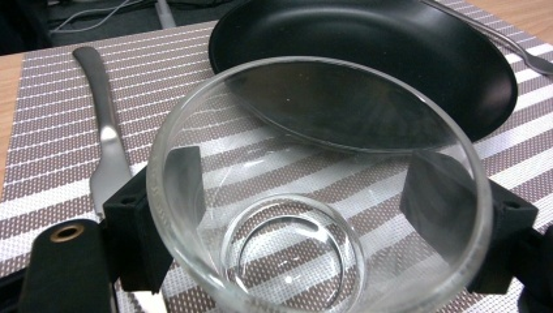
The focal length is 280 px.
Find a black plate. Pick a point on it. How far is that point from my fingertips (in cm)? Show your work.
Where the fingertips would meet: pixel (300, 175), depth ≈ 11.4 cm
Black plate: pixel (397, 35), depth ≈ 24.6 cm
Forward = object depth - fingertip depth = 24.6 - 11.4 = 13.2 cm
Right of the fingertips ≈ 9.6 cm
Down from the fingertips ≈ -11.3 cm
Total distance = √(forward² + right² + down²) = √(13.2² + 9.6² + (-11.3)²) = 19.9 cm
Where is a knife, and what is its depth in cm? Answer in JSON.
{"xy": [112, 175], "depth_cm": 15.3}
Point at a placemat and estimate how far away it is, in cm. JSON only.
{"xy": [155, 61], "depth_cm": 22.6}
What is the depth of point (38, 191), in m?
0.150
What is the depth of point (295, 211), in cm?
13.3
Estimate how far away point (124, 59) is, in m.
0.227
